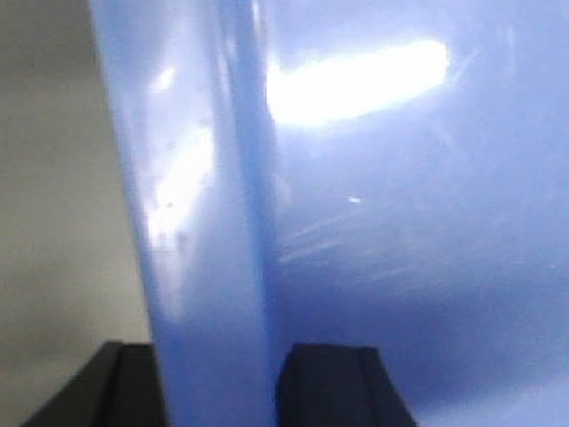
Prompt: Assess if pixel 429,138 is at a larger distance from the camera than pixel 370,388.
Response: yes

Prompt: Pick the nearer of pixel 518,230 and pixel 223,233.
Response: pixel 223,233

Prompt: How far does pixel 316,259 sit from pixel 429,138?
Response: 2.5 cm

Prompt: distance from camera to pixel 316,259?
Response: 12.8 cm

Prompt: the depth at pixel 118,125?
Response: 8.1 cm

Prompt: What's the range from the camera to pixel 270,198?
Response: 12.5 cm

